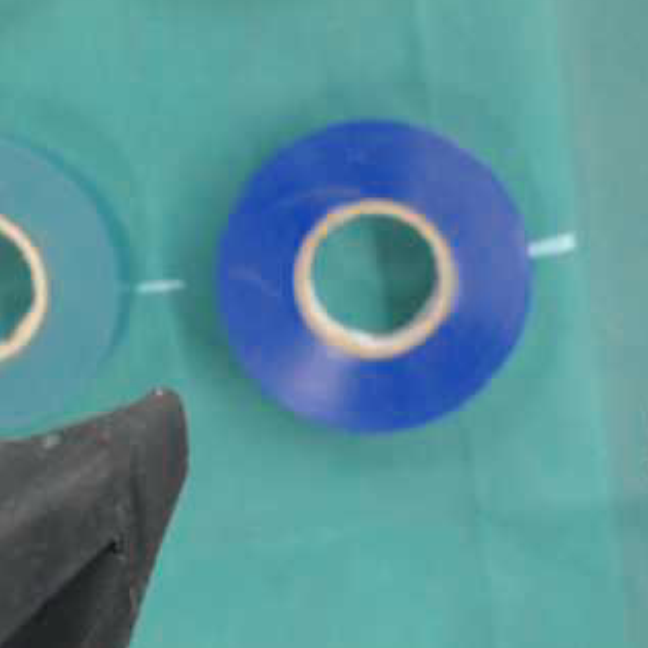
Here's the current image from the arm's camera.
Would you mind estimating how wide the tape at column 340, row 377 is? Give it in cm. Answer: 7.5
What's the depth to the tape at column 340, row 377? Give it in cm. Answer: 31.9
